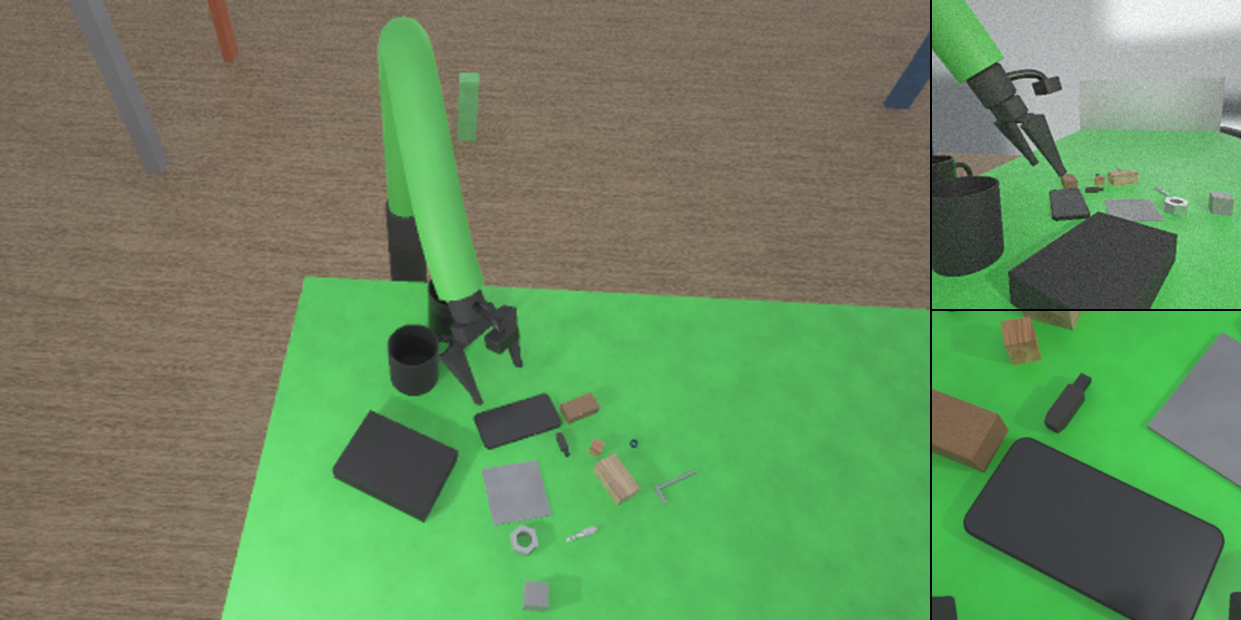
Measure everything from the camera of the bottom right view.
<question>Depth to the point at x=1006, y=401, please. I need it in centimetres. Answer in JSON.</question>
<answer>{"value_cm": 25.5}</answer>
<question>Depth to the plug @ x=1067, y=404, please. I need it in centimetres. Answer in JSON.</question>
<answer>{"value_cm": 23.5}</answer>
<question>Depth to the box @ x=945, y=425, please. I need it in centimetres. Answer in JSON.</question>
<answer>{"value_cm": 22.5}</answer>
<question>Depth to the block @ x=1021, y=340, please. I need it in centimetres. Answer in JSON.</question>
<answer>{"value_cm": 24.7}</answer>
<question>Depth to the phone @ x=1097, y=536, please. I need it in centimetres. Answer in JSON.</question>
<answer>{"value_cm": 20.5}</answer>
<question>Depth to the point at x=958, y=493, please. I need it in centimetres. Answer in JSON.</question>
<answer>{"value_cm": 23.3}</answer>
